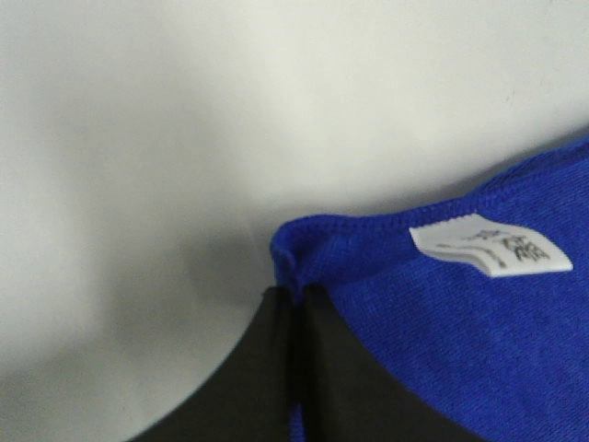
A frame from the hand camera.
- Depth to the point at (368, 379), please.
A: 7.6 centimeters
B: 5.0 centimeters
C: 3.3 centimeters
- A: 7.6 centimeters
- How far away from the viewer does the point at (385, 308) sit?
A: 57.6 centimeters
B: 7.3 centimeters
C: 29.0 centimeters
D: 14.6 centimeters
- D: 14.6 centimeters
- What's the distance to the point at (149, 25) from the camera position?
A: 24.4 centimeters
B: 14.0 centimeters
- B: 14.0 centimeters
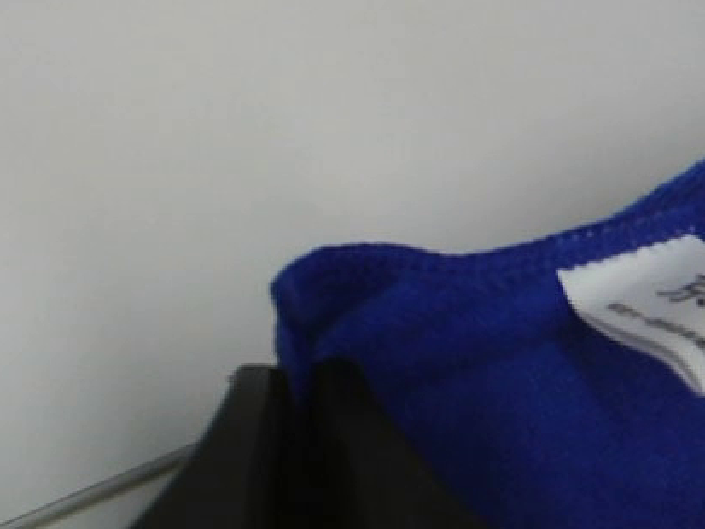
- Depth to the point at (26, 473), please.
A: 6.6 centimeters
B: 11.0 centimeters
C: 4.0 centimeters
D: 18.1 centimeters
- D: 18.1 centimeters
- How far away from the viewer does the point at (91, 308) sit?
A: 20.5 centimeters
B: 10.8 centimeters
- A: 20.5 centimeters
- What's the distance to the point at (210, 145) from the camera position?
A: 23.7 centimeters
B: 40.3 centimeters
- A: 23.7 centimeters
